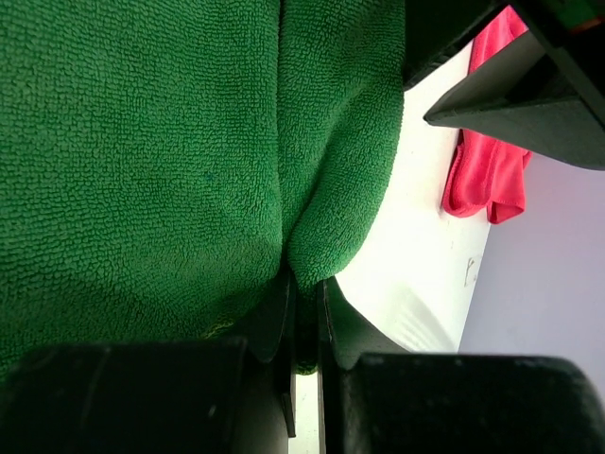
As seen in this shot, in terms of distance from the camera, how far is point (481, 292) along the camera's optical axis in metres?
0.658

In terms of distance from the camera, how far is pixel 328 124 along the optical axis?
0.125 metres

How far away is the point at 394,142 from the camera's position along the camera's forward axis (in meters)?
0.130

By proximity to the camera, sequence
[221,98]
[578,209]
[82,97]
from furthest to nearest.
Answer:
[578,209] > [221,98] > [82,97]

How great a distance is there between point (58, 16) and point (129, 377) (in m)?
0.083

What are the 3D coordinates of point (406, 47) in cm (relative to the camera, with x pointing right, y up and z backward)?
(2.9, 5.7, -11.3)

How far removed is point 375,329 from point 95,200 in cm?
7.3

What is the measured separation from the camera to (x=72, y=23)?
0.079m

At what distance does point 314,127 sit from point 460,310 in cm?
51.7

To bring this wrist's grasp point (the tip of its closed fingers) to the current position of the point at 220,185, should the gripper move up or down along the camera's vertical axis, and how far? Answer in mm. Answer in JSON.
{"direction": "up", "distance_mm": 32}

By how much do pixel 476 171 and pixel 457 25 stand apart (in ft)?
1.069

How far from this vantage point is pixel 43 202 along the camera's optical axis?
0.262 feet

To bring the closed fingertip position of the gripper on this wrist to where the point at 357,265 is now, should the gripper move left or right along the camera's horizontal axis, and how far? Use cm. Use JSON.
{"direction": "right", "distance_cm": 3.2}

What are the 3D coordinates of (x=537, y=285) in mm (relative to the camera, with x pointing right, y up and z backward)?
(384, -88, -623)

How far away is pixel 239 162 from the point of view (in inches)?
4.49

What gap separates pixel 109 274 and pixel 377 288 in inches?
8.27

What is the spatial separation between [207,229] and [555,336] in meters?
0.656

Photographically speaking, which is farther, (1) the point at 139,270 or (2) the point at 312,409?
(2) the point at 312,409

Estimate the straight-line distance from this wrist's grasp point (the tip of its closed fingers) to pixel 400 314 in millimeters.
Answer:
202

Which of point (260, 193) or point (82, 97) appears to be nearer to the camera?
point (82, 97)

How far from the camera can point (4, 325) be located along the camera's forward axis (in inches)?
3.13

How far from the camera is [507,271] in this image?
651 millimetres

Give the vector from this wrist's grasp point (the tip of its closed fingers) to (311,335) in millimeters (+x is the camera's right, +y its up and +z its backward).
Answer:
(2, -15, 29)

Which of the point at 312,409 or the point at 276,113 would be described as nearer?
the point at 276,113

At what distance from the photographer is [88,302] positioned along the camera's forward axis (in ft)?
0.297

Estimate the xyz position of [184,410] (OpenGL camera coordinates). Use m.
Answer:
(-0.010, -0.015, -0.030)

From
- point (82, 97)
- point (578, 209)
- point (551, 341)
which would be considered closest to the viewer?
point (82, 97)
